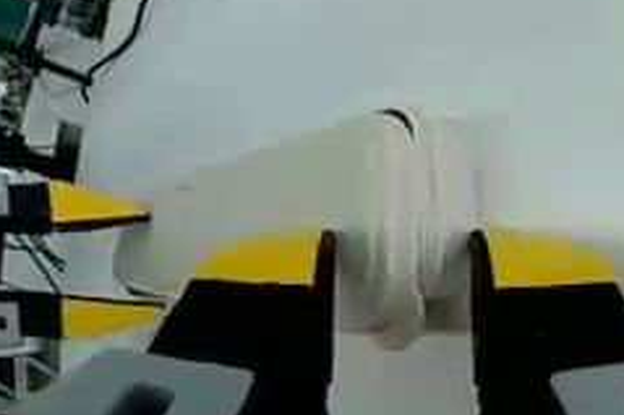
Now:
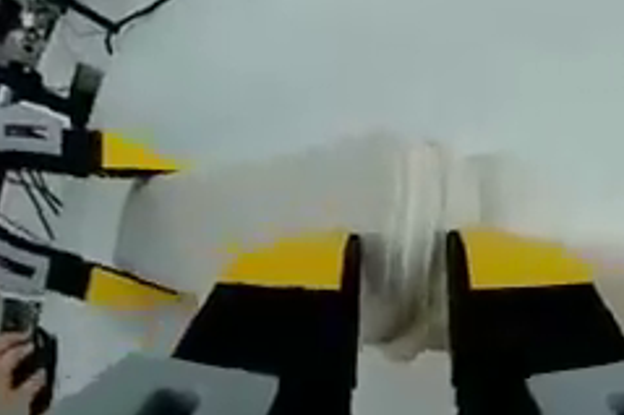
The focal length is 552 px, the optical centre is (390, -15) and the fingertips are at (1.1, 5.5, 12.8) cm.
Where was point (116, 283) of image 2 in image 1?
[85, 308]
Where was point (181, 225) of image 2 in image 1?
[172, 255]
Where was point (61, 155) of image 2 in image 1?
[9, 213]
